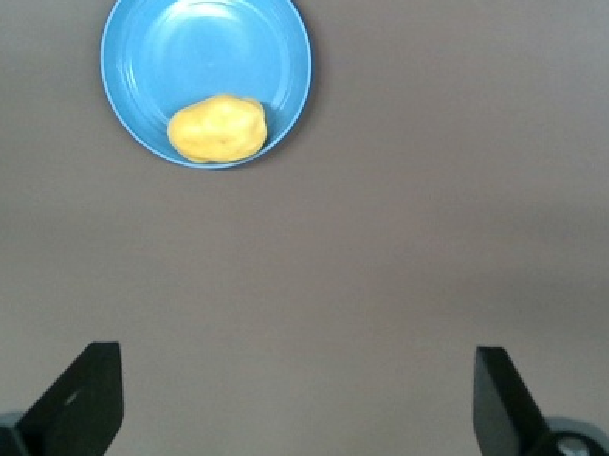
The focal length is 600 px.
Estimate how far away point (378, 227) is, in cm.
60.9
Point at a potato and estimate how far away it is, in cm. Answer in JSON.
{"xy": [217, 129], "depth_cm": 54.4}
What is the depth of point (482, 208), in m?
0.605
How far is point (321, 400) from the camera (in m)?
0.635
